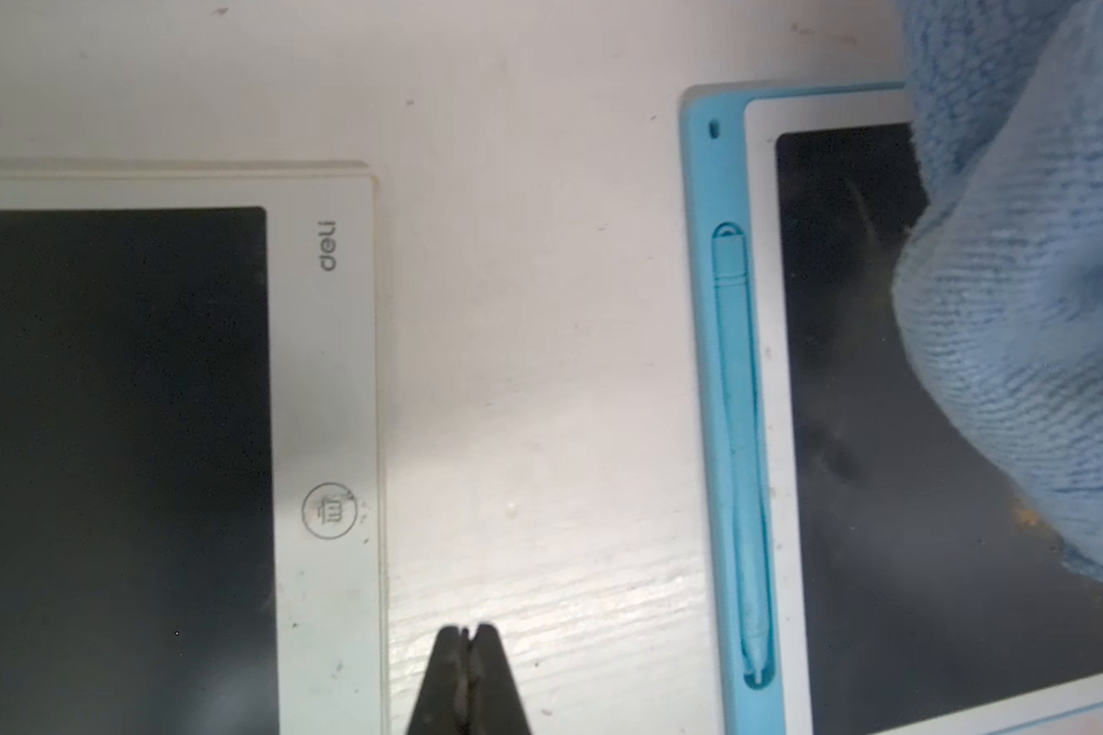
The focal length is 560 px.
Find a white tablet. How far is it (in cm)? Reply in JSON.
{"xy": [35, 611], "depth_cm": 13.2}
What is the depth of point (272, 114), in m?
0.133
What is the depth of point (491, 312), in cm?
14.4
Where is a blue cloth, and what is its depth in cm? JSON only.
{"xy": [1068, 183], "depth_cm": 8.2}
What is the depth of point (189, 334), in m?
0.133
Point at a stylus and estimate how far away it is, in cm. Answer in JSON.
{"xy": [731, 276], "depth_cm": 15.3}
